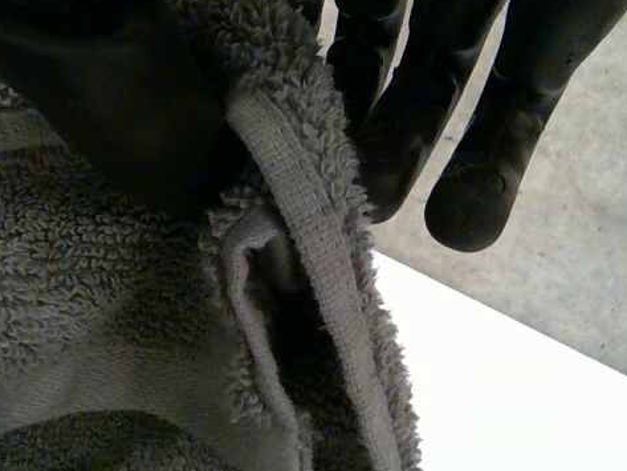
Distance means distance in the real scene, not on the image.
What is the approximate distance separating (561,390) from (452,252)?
0.215m

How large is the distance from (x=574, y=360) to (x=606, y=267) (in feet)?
0.366

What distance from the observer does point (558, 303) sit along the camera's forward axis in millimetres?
620

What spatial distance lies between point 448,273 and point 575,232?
0.152 m

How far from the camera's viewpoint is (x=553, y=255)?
2.024ft

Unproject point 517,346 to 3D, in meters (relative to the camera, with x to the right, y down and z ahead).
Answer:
(0.221, 0.121, 0.566)

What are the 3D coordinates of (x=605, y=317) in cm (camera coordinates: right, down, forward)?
(33.5, 9.5, 60.3)

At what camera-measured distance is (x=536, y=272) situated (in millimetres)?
626

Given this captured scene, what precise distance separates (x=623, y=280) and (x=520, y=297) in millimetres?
111

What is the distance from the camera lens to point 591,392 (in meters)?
0.522

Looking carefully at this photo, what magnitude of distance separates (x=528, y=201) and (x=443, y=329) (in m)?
0.199

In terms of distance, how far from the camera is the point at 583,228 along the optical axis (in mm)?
602

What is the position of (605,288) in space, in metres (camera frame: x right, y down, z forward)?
(0.333, 0.061, 0.600)

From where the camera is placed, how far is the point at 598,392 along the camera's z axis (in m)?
0.527

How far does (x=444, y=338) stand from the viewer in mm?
522

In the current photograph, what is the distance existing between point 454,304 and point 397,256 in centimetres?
10.4

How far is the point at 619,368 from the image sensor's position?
60.0 centimetres

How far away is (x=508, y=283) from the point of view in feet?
2.097
